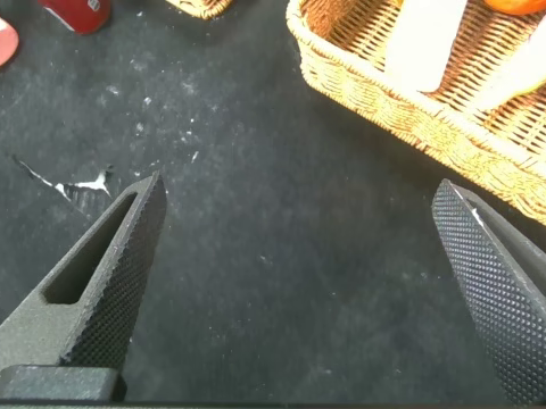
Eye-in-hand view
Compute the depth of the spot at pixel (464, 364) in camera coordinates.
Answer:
about 241mm
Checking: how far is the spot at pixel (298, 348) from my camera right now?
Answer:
about 269mm
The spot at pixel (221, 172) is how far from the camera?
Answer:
about 320mm
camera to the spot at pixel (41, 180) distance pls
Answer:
about 365mm
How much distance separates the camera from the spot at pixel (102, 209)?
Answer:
about 340mm
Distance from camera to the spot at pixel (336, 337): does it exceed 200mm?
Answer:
yes
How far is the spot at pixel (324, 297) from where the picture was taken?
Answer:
about 274mm
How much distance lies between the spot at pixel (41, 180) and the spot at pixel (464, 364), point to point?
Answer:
about 400mm
